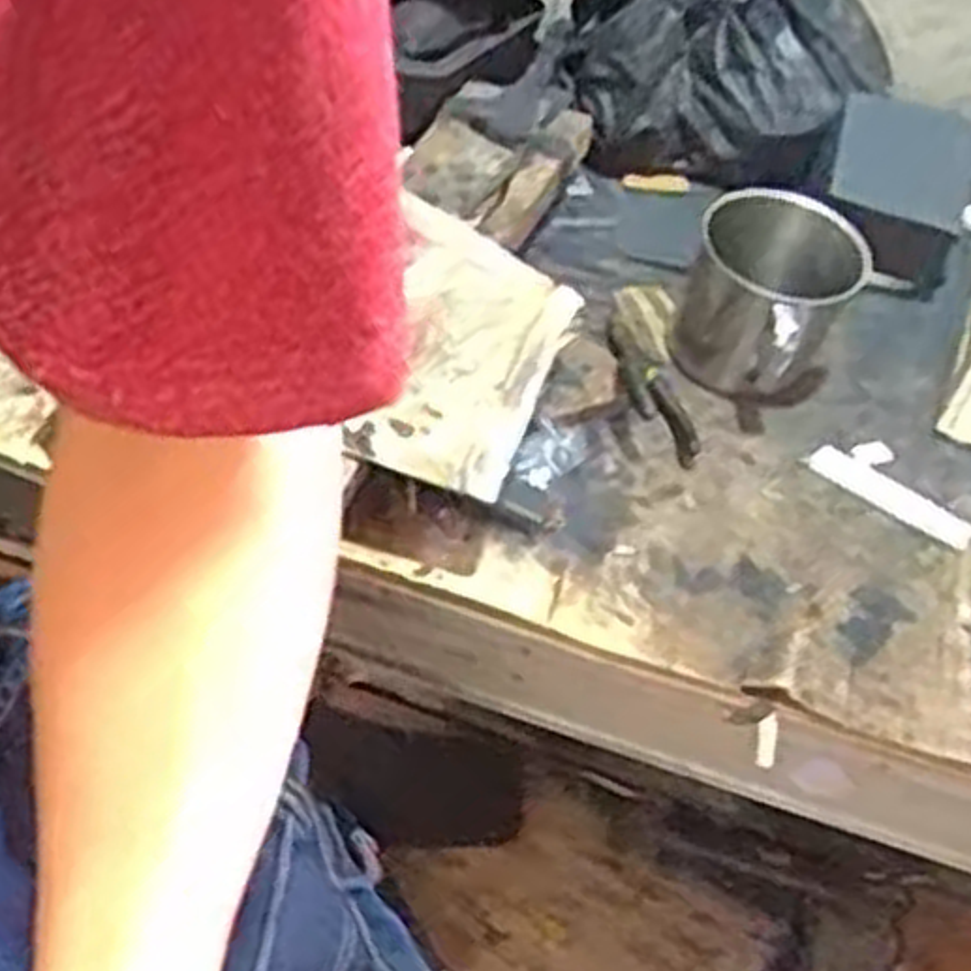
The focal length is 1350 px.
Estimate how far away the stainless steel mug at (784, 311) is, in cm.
67.9
